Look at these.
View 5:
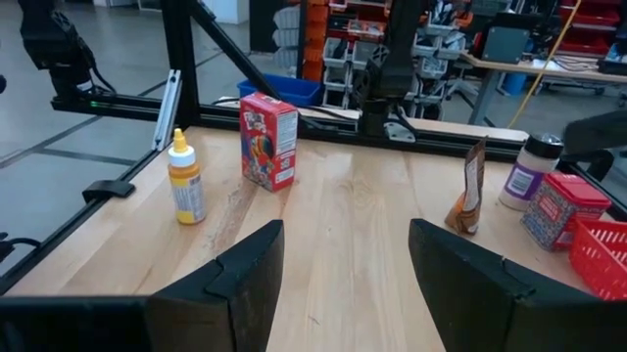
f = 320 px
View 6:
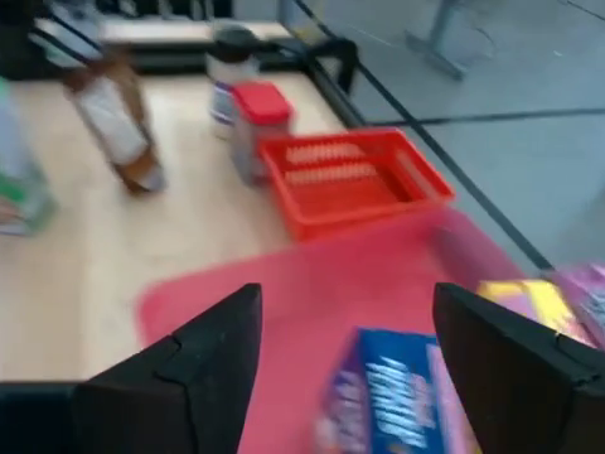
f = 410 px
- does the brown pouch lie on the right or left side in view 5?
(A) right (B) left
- A
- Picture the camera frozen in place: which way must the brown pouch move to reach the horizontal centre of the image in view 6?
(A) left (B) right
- B
